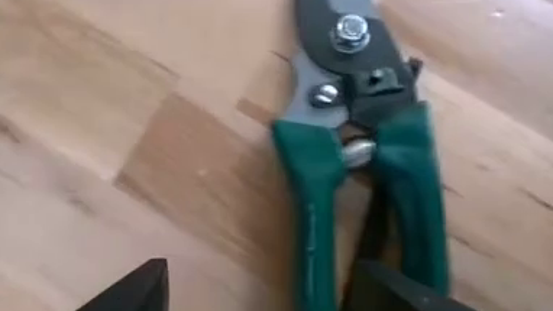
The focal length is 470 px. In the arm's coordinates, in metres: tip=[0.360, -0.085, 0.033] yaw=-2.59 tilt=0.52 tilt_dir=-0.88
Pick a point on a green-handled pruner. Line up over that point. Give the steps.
Green-handled pruner: pixel (314, 224)
Where the gripper would land: (267, 272)
Error right in the picture ≈ 0.014 m
Error up in the picture ≈ 0.015 m
Picture right, in the arm's axes = (cos(yaw), sin(yaw)) = (cos(-2.59), sin(-2.59)) = (-0.852, -0.524)
Picture up, in the arm's axes = (-sin(yaw), cos(yaw)) = (0.524, -0.852)
Move = error right * picture right + error up * picture up = 0.014 * (-0.852, -0.524) + 0.015 * (0.524, -0.852) = (-0.004, -0.020) m
New position = tip + move = (0.360, -0.085) + (-0.004, -0.020) = (0.356, -0.105) m
Length of the move = sqrt((-0.004)^2 + (-0.020)^2) = 0.02040 m
Lined up to begin with (within 0.02 m)? 0.02040 >= 0.02, so no
